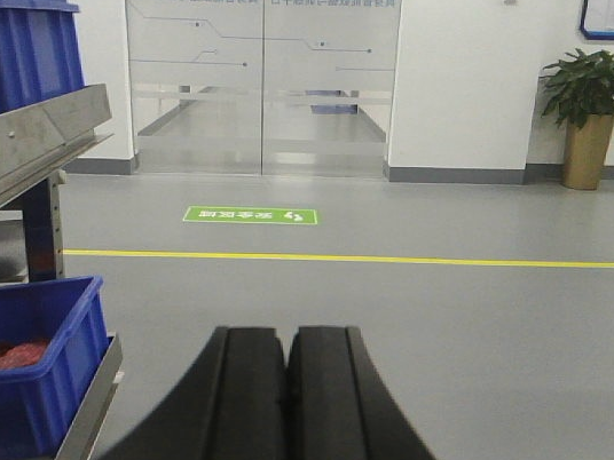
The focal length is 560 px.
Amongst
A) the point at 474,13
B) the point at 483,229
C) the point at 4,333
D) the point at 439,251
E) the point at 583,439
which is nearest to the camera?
the point at 4,333

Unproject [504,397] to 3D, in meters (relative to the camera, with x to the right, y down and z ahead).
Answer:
(0.576, 0.490, 1.722)

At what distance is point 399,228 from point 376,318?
1.05 metres

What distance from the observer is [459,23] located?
3.73 m

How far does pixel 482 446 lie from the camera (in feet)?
4.97

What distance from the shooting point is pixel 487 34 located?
3.76 meters

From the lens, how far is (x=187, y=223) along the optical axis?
303.5 centimetres

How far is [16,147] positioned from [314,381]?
0.73 meters

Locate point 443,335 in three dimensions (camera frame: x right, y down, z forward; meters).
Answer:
(0.478, 0.371, 2.036)

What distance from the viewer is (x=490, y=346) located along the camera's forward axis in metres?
1.99

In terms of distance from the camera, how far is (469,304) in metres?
2.27

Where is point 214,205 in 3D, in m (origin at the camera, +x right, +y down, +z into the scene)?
(-0.553, -0.146, 3.343)

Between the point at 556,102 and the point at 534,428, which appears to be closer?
the point at 534,428

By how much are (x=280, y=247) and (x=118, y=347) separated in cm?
155.5

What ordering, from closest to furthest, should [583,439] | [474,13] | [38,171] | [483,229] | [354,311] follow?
[38,171]
[583,439]
[354,311]
[483,229]
[474,13]

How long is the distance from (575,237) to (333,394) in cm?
330.4

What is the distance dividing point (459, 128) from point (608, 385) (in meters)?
2.44

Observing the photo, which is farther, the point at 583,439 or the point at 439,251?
the point at 439,251

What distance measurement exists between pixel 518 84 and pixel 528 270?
175.6cm

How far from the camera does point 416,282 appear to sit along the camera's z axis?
2.45 meters

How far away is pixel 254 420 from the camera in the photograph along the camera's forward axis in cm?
9.5

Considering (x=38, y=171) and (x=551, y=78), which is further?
(x=551, y=78)

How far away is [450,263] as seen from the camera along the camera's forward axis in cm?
266.5
